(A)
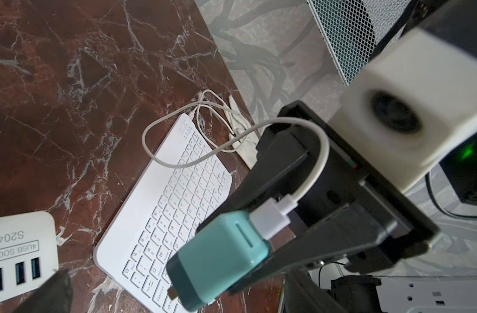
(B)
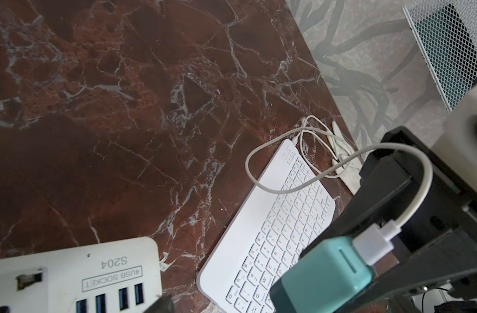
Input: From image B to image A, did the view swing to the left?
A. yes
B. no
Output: B.
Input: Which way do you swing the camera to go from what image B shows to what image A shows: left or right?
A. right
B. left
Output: A.
